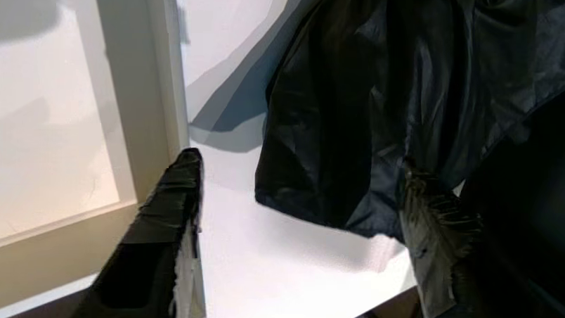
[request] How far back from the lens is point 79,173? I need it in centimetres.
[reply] 36.9 centimetres
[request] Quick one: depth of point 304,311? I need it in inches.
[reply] 17.6 inches
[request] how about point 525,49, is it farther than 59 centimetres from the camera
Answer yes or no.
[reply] no
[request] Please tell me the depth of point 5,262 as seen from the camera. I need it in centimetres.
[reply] 34.9 centimetres
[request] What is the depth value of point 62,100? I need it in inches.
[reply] 13.0 inches
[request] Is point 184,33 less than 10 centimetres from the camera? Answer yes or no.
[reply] no
